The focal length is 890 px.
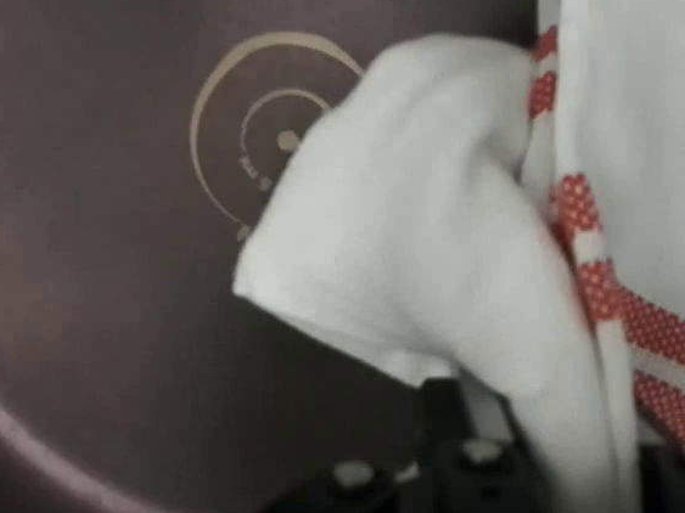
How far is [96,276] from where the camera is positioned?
0.262m

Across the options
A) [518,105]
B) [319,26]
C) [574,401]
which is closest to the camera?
[574,401]

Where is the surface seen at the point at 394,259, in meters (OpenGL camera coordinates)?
(0.009, -0.001, -0.150)

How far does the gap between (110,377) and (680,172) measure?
0.172 m

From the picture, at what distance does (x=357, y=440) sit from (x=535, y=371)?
13.3cm

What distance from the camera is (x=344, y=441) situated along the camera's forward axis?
0.870ft

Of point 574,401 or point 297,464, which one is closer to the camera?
point 574,401

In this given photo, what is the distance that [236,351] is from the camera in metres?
0.264

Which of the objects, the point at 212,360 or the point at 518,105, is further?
the point at 212,360

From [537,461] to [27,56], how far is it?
19.0cm

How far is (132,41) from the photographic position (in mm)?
257

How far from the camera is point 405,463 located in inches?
10.43

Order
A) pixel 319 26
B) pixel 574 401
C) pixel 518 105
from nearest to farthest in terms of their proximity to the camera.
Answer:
pixel 574 401, pixel 518 105, pixel 319 26

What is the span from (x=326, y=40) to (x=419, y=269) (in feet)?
0.415

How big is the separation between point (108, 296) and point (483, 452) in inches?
6.47

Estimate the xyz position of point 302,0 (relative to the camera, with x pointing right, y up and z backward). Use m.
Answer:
(-0.011, 0.071, -0.256)

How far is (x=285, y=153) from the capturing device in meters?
0.259

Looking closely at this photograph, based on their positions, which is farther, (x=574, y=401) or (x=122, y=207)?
(x=122, y=207)

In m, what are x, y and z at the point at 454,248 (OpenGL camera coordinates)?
(0.018, 0.001, -0.147)

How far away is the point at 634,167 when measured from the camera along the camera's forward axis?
16.5 centimetres

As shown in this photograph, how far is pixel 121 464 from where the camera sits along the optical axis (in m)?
0.267

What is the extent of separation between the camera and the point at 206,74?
258 mm
